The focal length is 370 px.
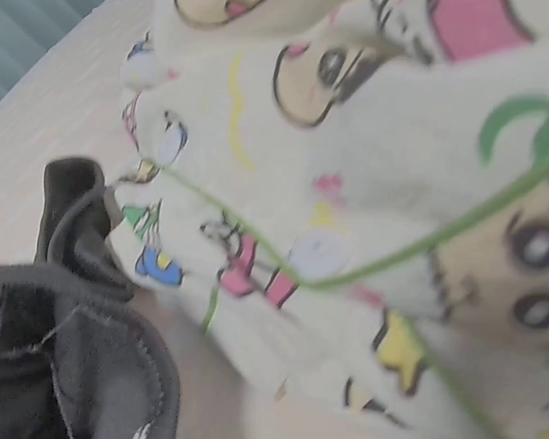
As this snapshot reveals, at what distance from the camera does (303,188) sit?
88 millimetres

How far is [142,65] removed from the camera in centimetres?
15.9

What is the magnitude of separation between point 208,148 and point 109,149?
188 millimetres

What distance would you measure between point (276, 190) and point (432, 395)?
58mm

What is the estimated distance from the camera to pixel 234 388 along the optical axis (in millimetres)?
117

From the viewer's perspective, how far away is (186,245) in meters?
0.106

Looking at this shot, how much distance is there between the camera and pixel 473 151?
0.057 m

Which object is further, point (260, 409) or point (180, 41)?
point (180, 41)

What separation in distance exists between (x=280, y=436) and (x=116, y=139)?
0.247 m

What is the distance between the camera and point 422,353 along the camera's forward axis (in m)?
0.070

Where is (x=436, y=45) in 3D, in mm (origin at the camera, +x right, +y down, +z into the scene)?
(33, -35, 73)

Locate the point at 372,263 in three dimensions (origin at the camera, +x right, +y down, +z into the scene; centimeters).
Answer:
(1.9, 0.8, 7.3)

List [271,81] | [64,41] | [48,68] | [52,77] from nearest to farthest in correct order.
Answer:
[271,81] < [52,77] < [48,68] < [64,41]

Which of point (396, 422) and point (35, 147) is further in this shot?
point (35, 147)

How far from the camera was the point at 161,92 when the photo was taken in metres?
0.137

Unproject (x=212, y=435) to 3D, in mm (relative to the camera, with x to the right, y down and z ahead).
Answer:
(-18, 72, 109)

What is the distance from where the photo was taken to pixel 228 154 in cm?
10.7

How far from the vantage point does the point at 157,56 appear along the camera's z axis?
5.39 inches

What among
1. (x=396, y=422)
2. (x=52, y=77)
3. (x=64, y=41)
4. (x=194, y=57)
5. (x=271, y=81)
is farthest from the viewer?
(x=64, y=41)

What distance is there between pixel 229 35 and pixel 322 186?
73 mm

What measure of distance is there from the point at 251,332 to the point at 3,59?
1.500m

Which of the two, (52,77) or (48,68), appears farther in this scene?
(48,68)

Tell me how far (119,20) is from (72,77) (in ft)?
0.525
